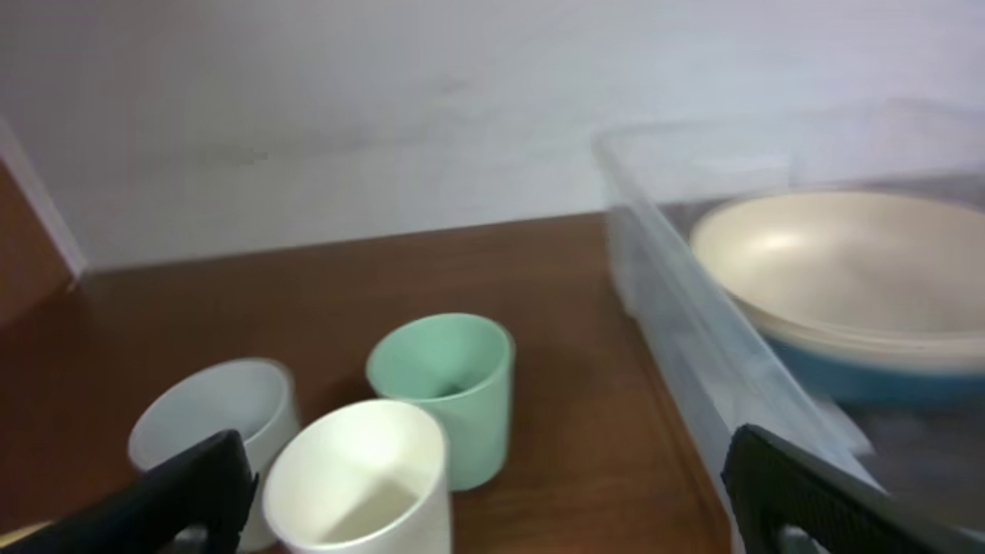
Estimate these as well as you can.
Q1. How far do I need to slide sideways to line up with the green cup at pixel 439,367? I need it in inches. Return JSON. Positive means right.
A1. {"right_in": -1.4}

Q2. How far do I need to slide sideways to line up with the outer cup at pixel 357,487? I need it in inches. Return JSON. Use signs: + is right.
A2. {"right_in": -2.7}

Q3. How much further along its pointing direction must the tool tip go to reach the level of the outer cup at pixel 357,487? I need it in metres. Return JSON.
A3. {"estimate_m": 0.114}

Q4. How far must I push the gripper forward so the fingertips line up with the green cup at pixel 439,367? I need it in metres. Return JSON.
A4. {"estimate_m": 0.194}

